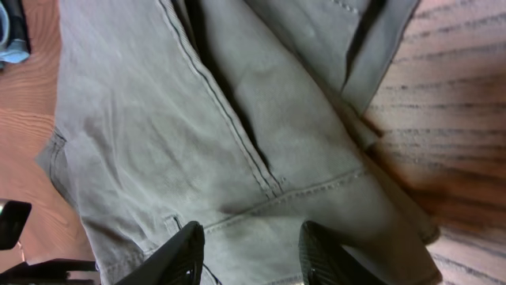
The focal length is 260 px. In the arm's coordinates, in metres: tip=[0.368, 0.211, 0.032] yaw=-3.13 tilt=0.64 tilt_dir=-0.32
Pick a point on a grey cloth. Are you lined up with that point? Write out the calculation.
Grey cloth: at (201, 138)
Going straight down, the gripper lands at: (279, 212)
Gap right in the picture ≈ -0.049 m
Gap up in the picture ≈ 0.027 m
Picture right, in the arm's axes = (cos(yaw), sin(yaw)) = (cos(-3.13), sin(-3.13)) = (-1.000, -0.012)
Picture up, in the arm's axes = (-sin(yaw), cos(yaw)) = (0.012, -1.000)
Move = gap right × picture right + gap up × picture up = -0.049 × (-1.000, -0.012) + 0.027 × (0.012, -1.000) = (0.049, -0.026) m
New position = tip + move = (0.368, 0.211) + (0.049, -0.026) = (0.417, 0.185) m
Distance to move = √(0.049² + (-0.026)²) = 0.055 m
Lined up (within 0.02 m)? 0.055 ≥ 0.02, so no
